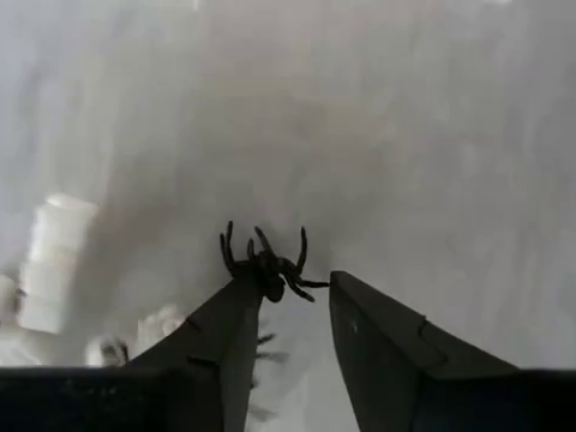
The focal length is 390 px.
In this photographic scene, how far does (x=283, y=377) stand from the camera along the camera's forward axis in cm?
10.0

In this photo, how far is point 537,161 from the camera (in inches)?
3.74

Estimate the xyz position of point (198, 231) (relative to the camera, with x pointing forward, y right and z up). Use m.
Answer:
(0.080, -0.019, -0.003)

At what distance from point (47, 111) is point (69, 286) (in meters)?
0.035

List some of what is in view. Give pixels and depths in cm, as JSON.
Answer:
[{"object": "black spider", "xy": [265, 262], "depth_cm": 8.8}]

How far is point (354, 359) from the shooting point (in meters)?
0.085

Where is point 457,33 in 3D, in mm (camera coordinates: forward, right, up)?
(84, 35, 38)

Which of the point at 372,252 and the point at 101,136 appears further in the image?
the point at 372,252

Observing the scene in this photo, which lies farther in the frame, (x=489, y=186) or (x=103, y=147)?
(x=489, y=186)

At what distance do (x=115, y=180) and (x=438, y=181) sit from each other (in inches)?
2.71

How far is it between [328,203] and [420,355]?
3.5cm

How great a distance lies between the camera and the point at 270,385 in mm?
100

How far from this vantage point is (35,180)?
69 mm

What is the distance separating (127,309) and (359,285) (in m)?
0.054

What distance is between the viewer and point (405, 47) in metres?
0.082

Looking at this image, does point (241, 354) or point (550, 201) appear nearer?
point (241, 354)

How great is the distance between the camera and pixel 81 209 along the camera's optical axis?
0.235ft

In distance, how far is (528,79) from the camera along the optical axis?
9.2 centimetres
